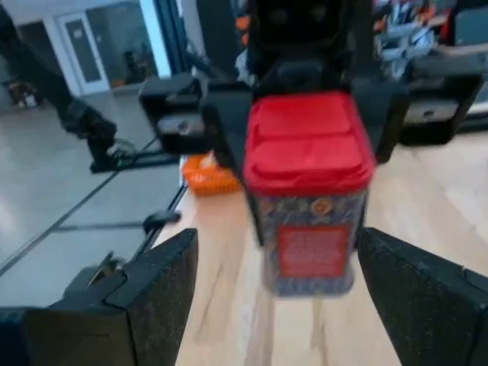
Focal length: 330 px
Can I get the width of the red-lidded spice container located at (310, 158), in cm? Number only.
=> 4.2
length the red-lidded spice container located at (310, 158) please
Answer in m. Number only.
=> 0.095
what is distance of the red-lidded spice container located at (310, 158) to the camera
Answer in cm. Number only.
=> 12.6
